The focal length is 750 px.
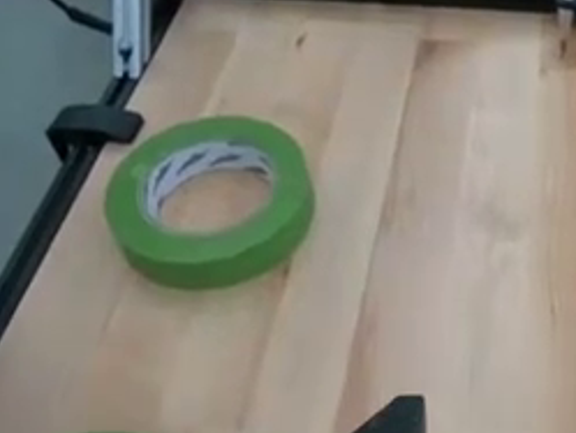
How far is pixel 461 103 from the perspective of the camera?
52.7 centimetres

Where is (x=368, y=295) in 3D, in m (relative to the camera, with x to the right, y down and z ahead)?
(0.047, 0.045, 0.427)

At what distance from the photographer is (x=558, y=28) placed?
568mm

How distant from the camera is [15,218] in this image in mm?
535

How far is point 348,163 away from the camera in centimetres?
50.3

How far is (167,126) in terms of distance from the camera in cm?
55.6

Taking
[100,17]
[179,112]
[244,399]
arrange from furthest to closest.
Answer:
[100,17]
[179,112]
[244,399]

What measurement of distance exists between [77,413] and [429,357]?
0.184 m

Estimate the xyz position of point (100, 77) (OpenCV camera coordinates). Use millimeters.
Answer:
(-137, -104, 633)

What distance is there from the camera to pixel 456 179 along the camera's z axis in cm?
47.7

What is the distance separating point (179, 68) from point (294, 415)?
0.312 m

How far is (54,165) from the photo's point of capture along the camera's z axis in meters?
0.568

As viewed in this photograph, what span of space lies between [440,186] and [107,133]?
0.749 ft

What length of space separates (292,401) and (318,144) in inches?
7.65

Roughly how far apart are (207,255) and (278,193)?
58 mm

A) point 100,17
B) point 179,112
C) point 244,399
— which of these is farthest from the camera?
point 100,17

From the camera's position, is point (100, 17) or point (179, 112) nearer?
point (179, 112)

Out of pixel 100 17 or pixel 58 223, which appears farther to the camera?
pixel 100 17

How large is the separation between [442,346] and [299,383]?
0.079 m

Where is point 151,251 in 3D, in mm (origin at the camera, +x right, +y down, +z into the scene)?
(-73, 20, 445)

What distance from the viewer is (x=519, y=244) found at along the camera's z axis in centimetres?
43.3

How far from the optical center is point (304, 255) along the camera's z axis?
1.495 ft

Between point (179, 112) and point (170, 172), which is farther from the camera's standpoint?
point (179, 112)
